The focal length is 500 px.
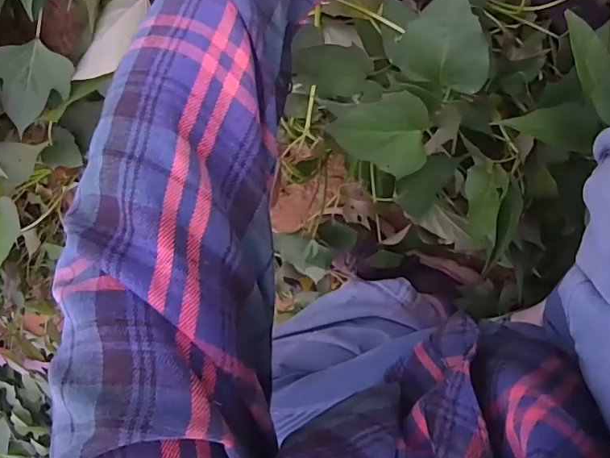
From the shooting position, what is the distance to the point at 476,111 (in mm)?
359

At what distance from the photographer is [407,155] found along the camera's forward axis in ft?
0.961

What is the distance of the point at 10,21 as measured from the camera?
522 millimetres

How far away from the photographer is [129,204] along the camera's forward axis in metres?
0.191

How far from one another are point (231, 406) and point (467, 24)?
239 mm

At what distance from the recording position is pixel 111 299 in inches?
7.07

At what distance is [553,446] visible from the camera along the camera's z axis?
139mm

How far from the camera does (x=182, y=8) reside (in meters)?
0.220

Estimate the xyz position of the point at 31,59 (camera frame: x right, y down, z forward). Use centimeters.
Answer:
(-24.9, -15.0, 38.5)

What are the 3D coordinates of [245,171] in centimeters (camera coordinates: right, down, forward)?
(-2.7, -2.6, 22.7)

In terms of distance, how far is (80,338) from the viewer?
0.177 m

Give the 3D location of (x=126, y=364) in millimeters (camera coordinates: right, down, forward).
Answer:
(-65, 50, 169)

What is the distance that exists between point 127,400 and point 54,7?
62.6 centimetres

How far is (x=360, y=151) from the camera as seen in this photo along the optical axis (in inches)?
11.66
